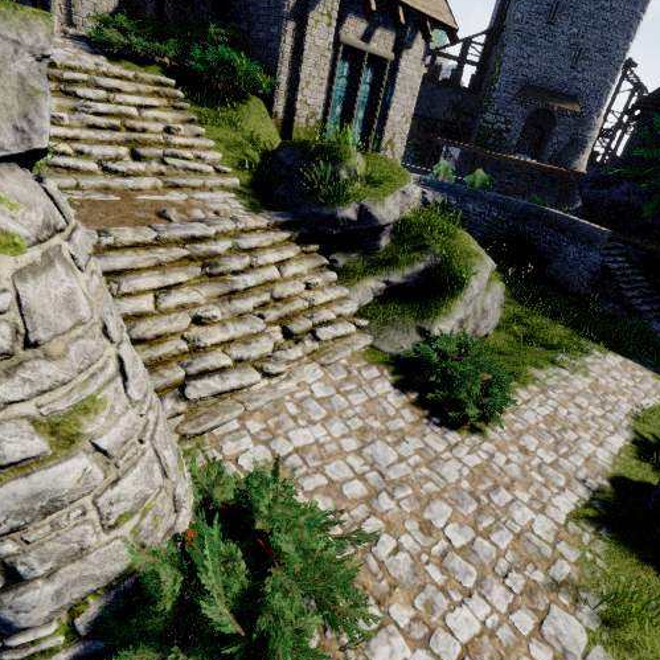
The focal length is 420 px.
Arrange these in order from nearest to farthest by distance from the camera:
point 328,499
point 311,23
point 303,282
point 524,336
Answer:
point 328,499 < point 303,282 < point 311,23 < point 524,336

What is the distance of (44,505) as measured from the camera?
264 centimetres

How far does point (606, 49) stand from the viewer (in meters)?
31.6

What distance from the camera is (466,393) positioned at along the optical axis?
7.28 metres

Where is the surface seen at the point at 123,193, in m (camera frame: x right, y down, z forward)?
(-3.53, -2.36, 7.43)

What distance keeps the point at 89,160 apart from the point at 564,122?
39393 mm

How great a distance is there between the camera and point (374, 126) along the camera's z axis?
14.1 m

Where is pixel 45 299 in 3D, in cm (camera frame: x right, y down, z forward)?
(-154, -17, 241)

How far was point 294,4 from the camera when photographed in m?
10.6

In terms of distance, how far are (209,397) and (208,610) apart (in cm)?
317

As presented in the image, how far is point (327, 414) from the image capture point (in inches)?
253

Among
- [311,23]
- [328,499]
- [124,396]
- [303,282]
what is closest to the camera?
[124,396]

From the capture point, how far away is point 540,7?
3080 cm

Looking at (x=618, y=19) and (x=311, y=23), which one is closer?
(x=311, y=23)

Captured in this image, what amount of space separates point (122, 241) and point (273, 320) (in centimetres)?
248

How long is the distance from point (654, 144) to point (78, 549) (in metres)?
25.8

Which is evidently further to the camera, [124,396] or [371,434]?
[371,434]

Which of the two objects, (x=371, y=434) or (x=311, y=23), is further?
(x=311, y=23)

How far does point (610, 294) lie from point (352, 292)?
43.9 ft

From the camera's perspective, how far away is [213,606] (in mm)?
2876

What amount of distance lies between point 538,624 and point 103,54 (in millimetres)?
12927

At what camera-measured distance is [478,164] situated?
34.3 metres

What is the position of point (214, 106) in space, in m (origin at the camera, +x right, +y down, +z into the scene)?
(-2.84, -5.57, 10.45)
